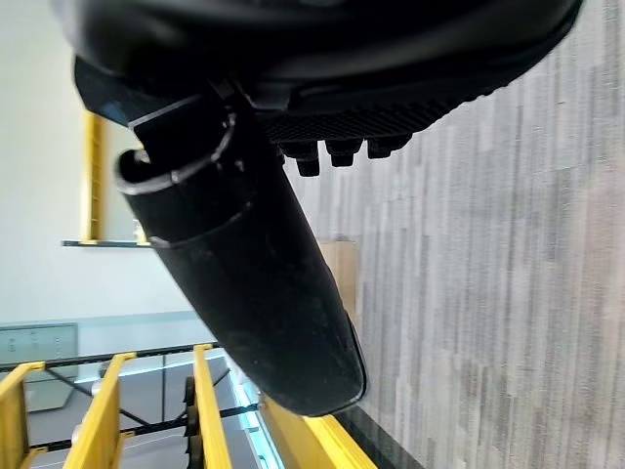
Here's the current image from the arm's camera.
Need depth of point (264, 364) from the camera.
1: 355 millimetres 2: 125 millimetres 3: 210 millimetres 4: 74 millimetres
4

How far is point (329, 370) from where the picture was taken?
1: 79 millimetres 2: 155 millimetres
1

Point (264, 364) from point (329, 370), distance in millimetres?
18 millimetres

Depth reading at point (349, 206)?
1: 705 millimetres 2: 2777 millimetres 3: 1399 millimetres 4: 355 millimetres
3

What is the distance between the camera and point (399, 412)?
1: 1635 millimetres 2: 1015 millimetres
2

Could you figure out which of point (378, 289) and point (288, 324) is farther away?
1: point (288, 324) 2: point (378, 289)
2

